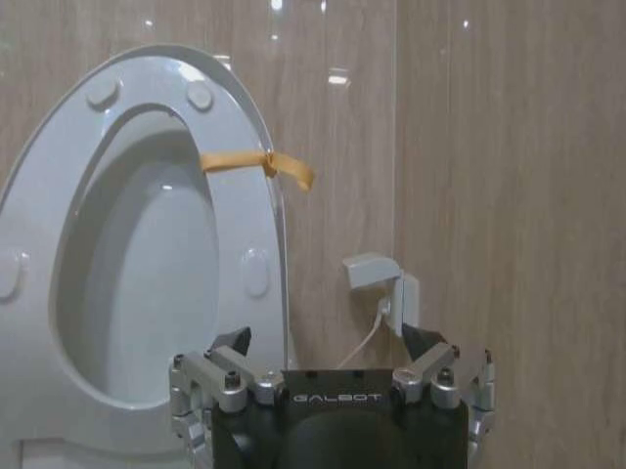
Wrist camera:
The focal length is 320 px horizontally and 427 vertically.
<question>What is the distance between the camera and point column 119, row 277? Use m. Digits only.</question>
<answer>0.452</answer>
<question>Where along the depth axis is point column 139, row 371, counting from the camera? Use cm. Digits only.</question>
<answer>43.5</answer>
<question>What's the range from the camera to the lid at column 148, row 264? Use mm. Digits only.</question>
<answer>467</answer>
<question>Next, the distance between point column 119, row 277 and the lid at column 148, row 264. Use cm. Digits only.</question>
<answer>4.0</answer>
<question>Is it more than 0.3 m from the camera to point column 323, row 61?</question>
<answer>Yes</answer>
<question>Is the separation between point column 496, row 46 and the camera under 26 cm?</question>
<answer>No</answer>
